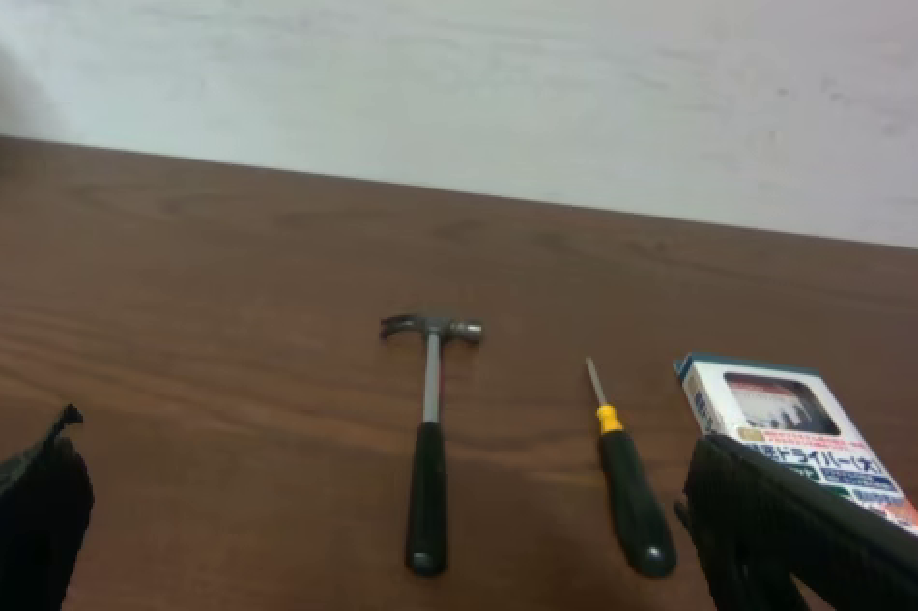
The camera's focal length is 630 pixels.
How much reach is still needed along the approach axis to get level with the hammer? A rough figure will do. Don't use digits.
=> Twenty-eight centimetres.
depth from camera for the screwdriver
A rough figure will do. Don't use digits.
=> Twenty-eight centimetres.
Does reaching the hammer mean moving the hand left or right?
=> Right.
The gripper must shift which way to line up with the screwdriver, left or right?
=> Right.
